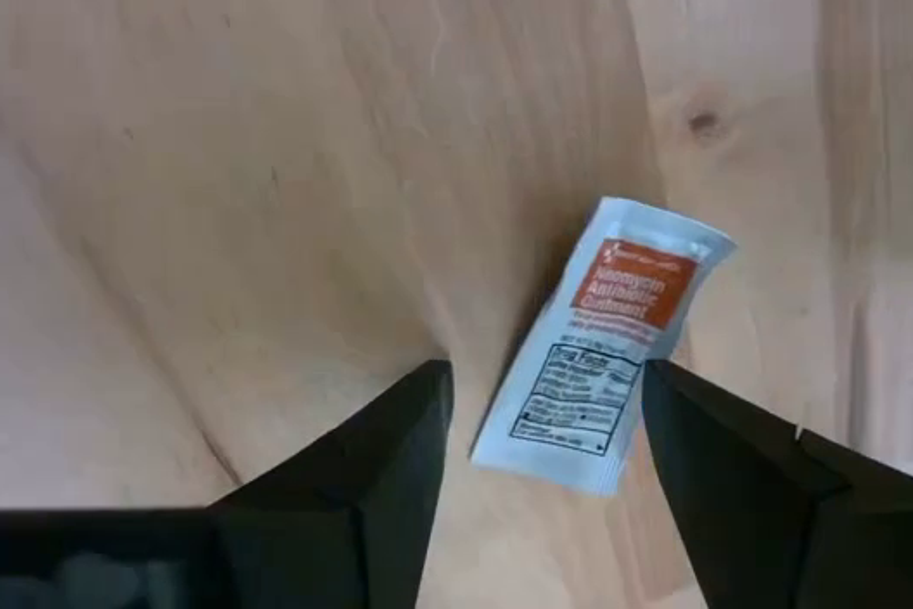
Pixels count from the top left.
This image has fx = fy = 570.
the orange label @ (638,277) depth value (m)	0.10
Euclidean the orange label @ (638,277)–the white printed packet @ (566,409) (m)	0.03
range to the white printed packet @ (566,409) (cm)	11
